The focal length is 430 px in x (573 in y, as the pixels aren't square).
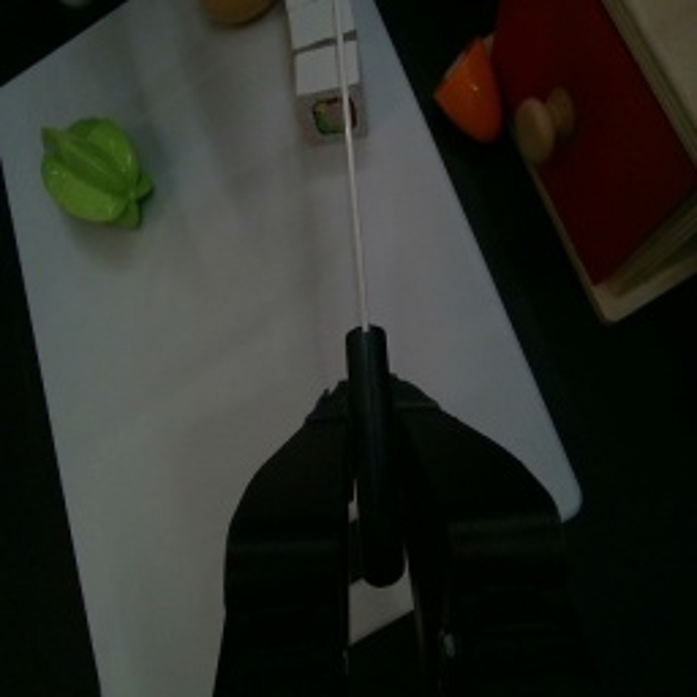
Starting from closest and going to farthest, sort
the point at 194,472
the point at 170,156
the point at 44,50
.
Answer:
the point at 194,472, the point at 170,156, the point at 44,50

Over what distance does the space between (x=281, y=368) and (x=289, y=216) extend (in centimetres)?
7.6

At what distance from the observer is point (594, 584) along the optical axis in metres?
0.21

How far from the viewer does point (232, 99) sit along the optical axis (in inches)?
12.06

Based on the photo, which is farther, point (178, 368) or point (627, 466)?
point (178, 368)

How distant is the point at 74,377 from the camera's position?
288 mm

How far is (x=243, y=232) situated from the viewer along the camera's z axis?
284 mm

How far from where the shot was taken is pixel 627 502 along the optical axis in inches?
8.38

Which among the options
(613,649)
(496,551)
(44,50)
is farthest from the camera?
(44,50)

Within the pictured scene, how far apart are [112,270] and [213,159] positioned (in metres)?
0.09

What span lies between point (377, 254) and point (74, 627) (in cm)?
24.9

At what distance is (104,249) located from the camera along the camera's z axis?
0.30 metres

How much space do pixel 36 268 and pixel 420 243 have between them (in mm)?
278

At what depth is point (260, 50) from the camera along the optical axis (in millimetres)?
310

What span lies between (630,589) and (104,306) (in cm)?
33.7

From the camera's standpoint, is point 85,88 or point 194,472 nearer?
point 194,472

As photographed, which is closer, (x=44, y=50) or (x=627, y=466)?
(x=627, y=466)

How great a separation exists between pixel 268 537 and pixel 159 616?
0.721 feet

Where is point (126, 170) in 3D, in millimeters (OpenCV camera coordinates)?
(-142, -86, 271)

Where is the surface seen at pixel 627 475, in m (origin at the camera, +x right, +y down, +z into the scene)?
(0.142, 0.048, 0.215)

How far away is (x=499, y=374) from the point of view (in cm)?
23.6

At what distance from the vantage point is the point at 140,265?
29.5cm

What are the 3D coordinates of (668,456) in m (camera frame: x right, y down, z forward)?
(0.162, 0.040, 0.213)
